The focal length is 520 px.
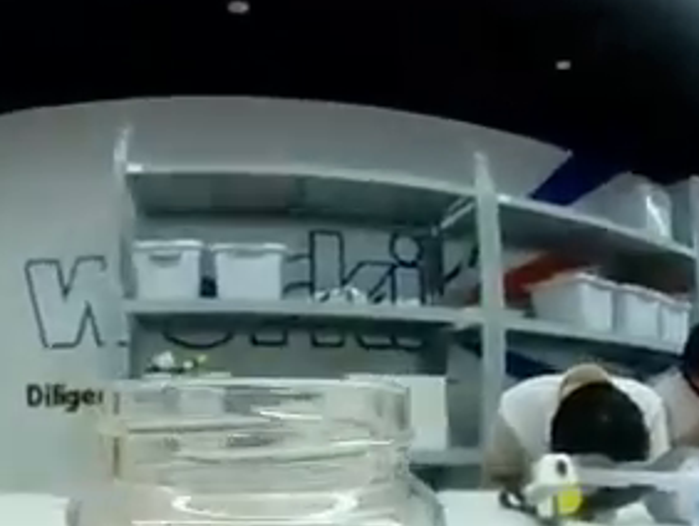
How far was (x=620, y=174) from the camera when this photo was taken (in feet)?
11.061

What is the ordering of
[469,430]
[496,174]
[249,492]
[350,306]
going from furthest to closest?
[496,174] > [469,430] > [350,306] > [249,492]

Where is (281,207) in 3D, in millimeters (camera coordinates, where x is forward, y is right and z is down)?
(2418, -303, -263)

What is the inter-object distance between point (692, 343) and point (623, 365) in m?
1.358

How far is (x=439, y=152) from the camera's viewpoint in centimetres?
297.4

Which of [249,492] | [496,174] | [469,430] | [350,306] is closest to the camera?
[249,492]

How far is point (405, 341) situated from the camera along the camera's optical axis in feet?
8.542

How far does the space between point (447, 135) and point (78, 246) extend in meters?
2.100

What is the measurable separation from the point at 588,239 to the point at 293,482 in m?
2.812

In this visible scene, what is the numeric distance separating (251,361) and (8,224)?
1.448 m

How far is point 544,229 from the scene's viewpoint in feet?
8.298

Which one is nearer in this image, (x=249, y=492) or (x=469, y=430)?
(x=249, y=492)

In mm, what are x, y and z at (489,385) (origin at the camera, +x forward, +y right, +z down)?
(1972, 556, 449)

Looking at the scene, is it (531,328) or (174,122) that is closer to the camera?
(531,328)

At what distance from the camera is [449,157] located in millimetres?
2983

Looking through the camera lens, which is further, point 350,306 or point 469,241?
point 469,241

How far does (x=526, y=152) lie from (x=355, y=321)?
5.676 ft

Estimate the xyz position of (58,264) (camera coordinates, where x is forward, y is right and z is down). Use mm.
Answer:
(2300, -1396, -68)

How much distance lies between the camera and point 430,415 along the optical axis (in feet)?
6.648

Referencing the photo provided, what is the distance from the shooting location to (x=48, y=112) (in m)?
2.487

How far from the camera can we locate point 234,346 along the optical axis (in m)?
2.393

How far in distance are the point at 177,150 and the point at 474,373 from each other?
1.879 metres

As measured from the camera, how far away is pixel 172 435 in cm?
8.0
